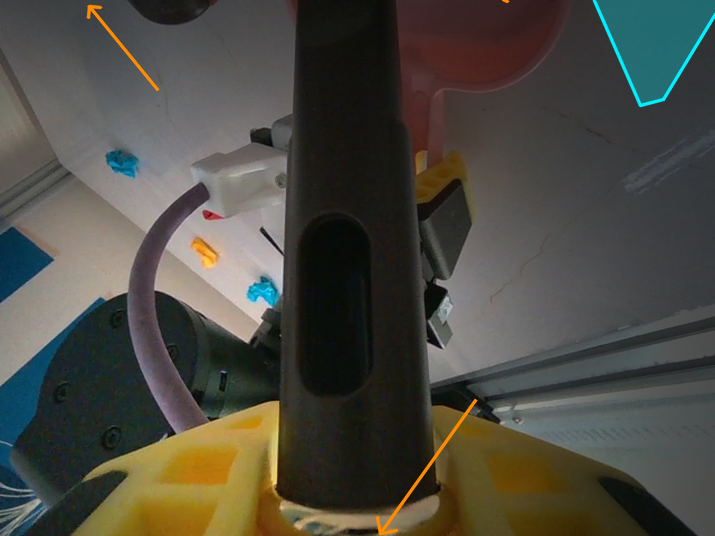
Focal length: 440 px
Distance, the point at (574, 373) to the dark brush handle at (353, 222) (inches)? The distance of the point at (574, 373) from the dark brush handle at (353, 222) is about 14.0 inches.
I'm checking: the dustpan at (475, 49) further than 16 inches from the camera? No
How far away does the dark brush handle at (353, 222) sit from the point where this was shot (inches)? The camera is separated from the dark brush handle at (353, 222) by 2.9 inches.
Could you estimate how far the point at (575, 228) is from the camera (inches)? The picture puts the point at (575, 228) at a depth of 10.2 inches.
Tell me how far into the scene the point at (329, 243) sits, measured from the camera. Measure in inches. From the viewpoint of this photo, the point at (329, 243) is 2.9 inches away.
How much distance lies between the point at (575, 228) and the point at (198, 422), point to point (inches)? The real-world distance between the point at (575, 228) and the point at (198, 422) is approximately 9.4 inches.
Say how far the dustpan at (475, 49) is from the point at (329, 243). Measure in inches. The Euclidean distance from the dustpan at (475, 49) to the point at (329, 243) measures 7.1 inches.
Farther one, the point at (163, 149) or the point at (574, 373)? Comparing how far the point at (163, 149) and the point at (574, 373) are from the camera, the farther is the point at (163, 149).
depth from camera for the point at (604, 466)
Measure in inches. Measured from the camera, the point at (604, 466) is 2.7 inches away.
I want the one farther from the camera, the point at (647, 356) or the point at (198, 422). Between the point at (198, 422) and the point at (647, 356), the one that lies farther from the camera is the point at (647, 356).
